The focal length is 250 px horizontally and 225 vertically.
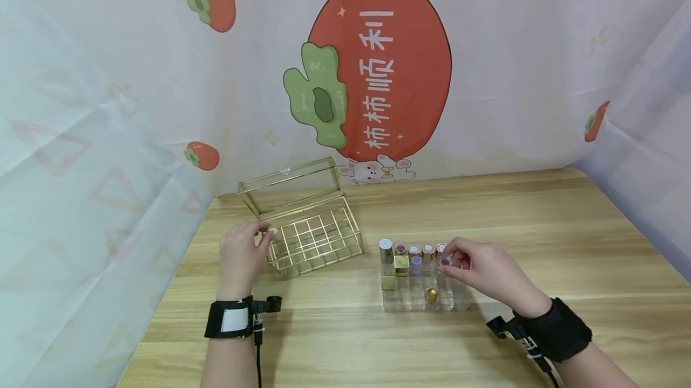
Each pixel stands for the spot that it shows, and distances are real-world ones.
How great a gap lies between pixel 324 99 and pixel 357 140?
144 mm

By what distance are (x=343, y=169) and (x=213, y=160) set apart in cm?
30.7

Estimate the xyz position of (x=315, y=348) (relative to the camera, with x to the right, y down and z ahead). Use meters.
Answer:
(-0.062, 0.298, 0.440)

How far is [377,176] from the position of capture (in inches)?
26.76

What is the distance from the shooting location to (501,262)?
346 mm

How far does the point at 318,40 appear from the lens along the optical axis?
410 mm

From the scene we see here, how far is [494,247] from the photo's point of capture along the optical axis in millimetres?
367

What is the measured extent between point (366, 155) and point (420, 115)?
0.545 feet

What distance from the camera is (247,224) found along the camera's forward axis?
0.45 m

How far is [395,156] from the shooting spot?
609 mm

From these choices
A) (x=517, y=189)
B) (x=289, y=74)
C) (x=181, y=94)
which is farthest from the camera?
(x=517, y=189)

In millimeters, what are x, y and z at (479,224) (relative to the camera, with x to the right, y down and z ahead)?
(278, 74, 555)

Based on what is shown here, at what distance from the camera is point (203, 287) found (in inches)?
21.55

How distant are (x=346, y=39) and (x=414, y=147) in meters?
0.28

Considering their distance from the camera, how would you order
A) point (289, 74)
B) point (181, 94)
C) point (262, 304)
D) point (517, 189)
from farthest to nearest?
point (517, 189), point (181, 94), point (289, 74), point (262, 304)

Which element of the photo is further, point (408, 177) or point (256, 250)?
point (408, 177)

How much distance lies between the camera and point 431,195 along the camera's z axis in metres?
0.65

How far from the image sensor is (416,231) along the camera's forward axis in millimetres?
567

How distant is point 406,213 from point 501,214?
0.21m

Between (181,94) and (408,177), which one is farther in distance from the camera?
(408,177)

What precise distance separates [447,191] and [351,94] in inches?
13.99

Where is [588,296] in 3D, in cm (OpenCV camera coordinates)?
(40.0, 19.4, 43.0)

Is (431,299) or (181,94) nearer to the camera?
(431,299)
